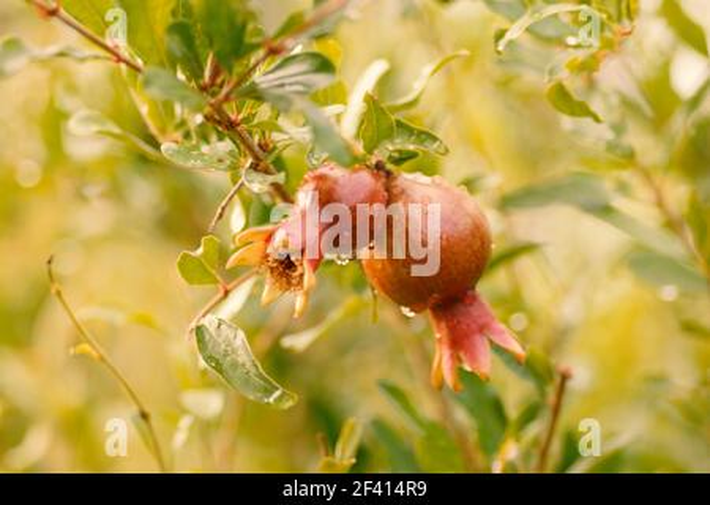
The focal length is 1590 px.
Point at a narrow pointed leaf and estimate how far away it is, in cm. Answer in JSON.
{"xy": [239, 363], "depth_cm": 45.3}
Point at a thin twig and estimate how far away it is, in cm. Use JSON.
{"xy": [108, 366], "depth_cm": 53.3}
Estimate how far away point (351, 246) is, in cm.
44.5
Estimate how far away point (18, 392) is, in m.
0.750
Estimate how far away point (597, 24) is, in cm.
48.8
